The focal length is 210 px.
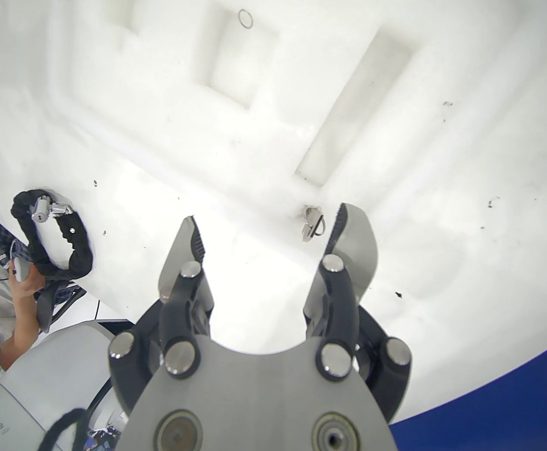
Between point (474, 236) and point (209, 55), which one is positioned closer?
point (209, 55)

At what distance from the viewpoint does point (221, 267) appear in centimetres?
26.1

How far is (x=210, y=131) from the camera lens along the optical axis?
0.15 metres

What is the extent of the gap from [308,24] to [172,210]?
0.22m

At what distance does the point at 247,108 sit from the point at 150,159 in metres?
0.10

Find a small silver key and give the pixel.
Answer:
(312,223)

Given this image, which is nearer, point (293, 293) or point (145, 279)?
point (293, 293)

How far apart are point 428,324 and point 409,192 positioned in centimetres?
16.6

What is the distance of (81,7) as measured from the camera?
12.5 cm

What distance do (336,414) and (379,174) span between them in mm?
127

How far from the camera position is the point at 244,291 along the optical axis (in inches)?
10.61

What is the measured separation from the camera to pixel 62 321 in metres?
0.75

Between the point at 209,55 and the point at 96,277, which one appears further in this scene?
the point at 96,277

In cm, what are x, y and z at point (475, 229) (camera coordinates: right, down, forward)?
(15.9, 0.4, 15.9)

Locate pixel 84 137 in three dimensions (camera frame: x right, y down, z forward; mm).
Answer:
(-229, -106, 226)

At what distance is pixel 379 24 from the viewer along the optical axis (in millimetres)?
97

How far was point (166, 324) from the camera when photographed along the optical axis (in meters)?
0.07

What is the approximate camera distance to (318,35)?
10.7 centimetres
